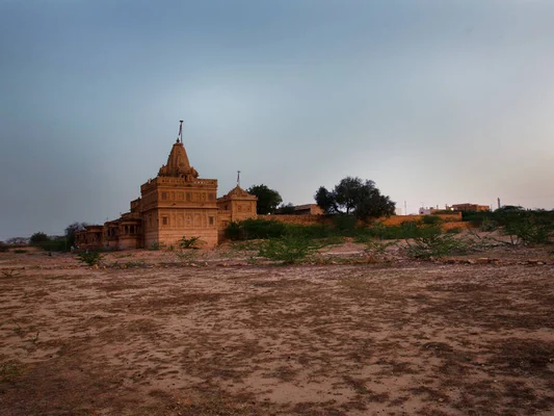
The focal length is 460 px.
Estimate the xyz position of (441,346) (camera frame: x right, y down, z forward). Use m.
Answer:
(1.63, 1.38, 4.52)

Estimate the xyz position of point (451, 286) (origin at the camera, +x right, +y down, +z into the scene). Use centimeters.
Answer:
(331, 149, 865)

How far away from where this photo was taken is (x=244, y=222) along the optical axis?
41.3 m

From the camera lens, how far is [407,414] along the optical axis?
10.0ft

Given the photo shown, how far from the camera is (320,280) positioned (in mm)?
10778

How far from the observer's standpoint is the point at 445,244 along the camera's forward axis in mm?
15863

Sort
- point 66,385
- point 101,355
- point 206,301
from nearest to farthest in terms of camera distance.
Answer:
point 66,385 → point 101,355 → point 206,301

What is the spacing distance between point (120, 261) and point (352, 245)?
13.7 meters

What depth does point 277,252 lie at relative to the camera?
17375mm

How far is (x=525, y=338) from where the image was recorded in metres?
4.65

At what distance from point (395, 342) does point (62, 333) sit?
13.6 ft

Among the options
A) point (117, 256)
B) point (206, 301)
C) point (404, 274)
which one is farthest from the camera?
point (117, 256)

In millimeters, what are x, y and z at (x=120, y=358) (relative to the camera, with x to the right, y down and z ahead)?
(-1589, 1521, 4626)

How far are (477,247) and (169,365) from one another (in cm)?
1835

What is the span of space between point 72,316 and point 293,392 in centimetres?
477

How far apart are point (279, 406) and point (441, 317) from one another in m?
3.35

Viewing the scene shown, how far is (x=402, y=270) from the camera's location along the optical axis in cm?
1206

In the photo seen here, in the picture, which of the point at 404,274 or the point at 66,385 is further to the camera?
the point at 404,274

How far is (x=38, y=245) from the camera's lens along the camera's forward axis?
5845 cm

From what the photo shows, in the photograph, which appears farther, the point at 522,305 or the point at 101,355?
the point at 522,305

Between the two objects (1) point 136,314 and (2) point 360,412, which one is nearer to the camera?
(2) point 360,412

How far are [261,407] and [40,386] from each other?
1.98 metres

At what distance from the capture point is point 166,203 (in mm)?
34216
